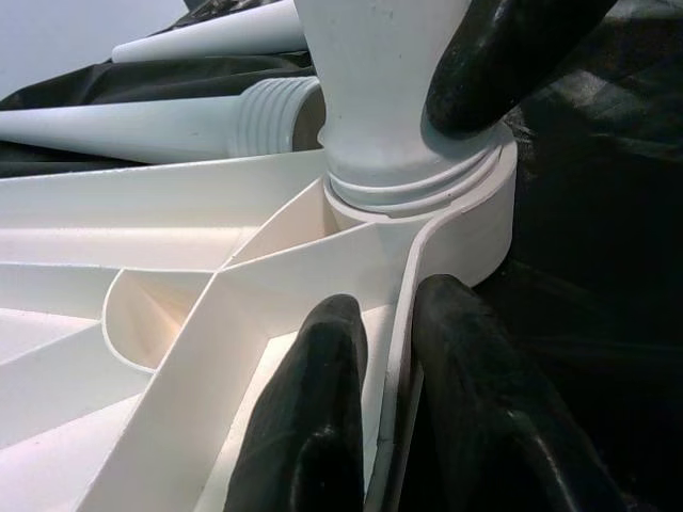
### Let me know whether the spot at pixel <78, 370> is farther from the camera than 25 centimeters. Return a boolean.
False

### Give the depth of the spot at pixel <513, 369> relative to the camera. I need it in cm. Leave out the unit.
6

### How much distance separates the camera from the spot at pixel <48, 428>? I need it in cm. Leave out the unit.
15

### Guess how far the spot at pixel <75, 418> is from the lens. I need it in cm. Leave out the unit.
15

